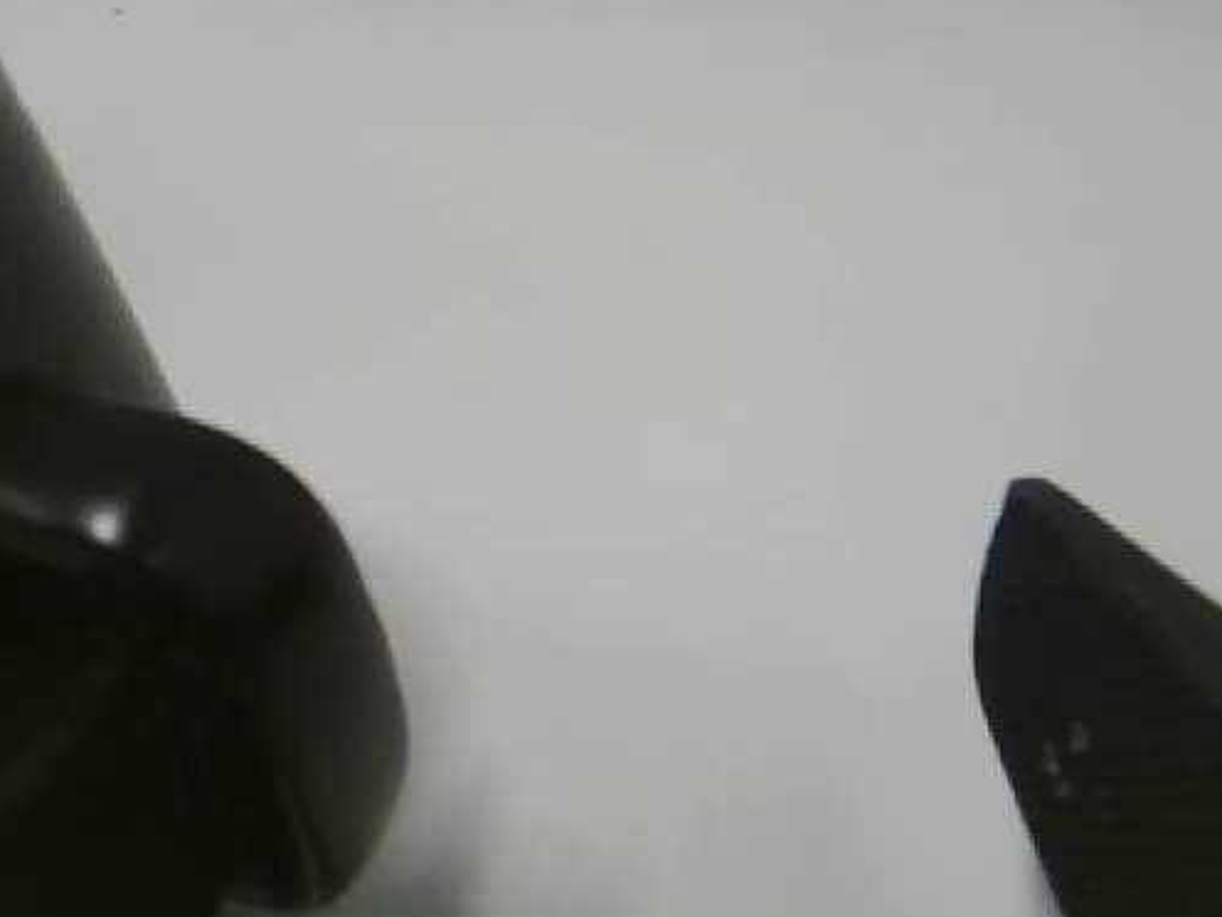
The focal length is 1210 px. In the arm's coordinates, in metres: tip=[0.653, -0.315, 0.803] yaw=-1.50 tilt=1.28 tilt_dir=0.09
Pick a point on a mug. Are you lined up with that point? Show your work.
Mug: at (131, 701)
Spot straight below the gripper: (655, 782)
Gap right in the picture ~ -0.036 m
Gap up in the picture ~ -0.025 m, after correcting for the viewing angle (in raw pixels, the point is above the landing spot)
Picture right, in the arm's axes = (cos(yaw), sin(yaw)) = (cos(-1.50), sin(-1.50)) = (0.071, -0.997)
Picture up, in the arm's axes = (-sin(yaw), cos(yaw)) = (0.997, 0.071)
Move = gap right * picture right + gap up * picture up = -0.036 * (0.071, -0.997) + (-0.025) * (0.997, 0.071) = (-0.027, 0.034) m
Target = tip + move = (0.653, -0.315) + (-0.027, 0.034) = (0.626, -0.281) m
Length of the move = sqrt((-0.027)**2 + 0.034**2) = 0.043 m
Lined up (within 0.02 m)? 0.043 >= 0.02, so no
